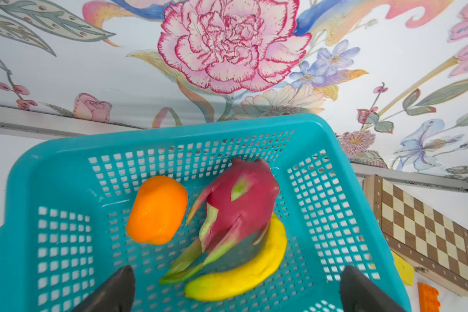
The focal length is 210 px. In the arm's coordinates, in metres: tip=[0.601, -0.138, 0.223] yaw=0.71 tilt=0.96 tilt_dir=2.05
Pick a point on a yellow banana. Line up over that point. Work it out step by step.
Yellow banana: pixel (216, 286)
Spot straight below the gripper: (187, 275)
Offset right in the picture ≈ 0.036 m
Offset up in the picture ≈ -0.012 m
Picture right, in the arm's axes = (cos(yaw), sin(yaw)) = (cos(0.71), sin(0.71)) = (0.758, 0.652)
Picture up, in the arm's axes = (-sin(yaw), cos(yaw)) = (-0.652, 0.758)
Move = offset right × picture right + offset up × picture up = 0.036 × (0.758, 0.652) + (-0.012) × (-0.652, 0.758) = (0.035, 0.014) m
Target = tip + move = (0.601, -0.138) + (0.035, 0.014) = (0.636, -0.124) m
Distance to move = √(0.035² + 0.014²) = 0.038 m
Lined up before moving (within 0.02 m)? 0.038 ≥ 0.02, so no
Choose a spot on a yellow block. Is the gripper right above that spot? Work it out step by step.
Yellow block: pixel (404, 268)
Spot straight below the gripper: (187, 275)
Offset right in the picture ≈ 0.354 m
Offset up in the picture ≈ 0.005 m
Picture right, in the arm's axes = (cos(yaw), sin(yaw)) = (cos(0.71), sin(0.71)) = (0.758, 0.652)
Picture up, in the arm's axes = (-sin(yaw), cos(yaw)) = (-0.652, 0.758)
Move = offset right × picture right + offset up × picture up = 0.354 × (0.758, 0.652) + 0.005 × (-0.652, 0.758) = (0.265, 0.235) m
Target = tip + move = (0.601, -0.138) + (0.265, 0.235) = (0.866, 0.097) m
Distance to move = √(0.265² + 0.235²) = 0.354 m
Lined up (within 0.02 m)? 0.354 ≥ 0.02, so no
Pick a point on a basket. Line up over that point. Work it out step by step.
Basket: pixel (74, 180)
Spot straight below the gripper: (187, 275)
Offset right in the picture ≈ -0.122 m
Offset up in the picture ≈ 0.079 m
Picture right, in the arm's axes = (cos(yaw), sin(yaw)) = (cos(0.71), sin(0.71)) = (0.758, 0.652)
Picture up, in the arm's axes = (-sin(yaw), cos(yaw)) = (-0.652, 0.758)
Move = offset right × picture right + offset up × picture up = -0.122 × (0.758, 0.652) + 0.079 × (-0.652, 0.758) = (-0.144, -0.020) m
Target = tip + move = (0.601, -0.138) + (-0.144, -0.020) = (0.457, -0.158) m
Distance to move = √((-0.144)² + (-0.020)²) = 0.145 m
Lined up before moving (within 0.02 m)? 0.145 ≥ 0.02, so no
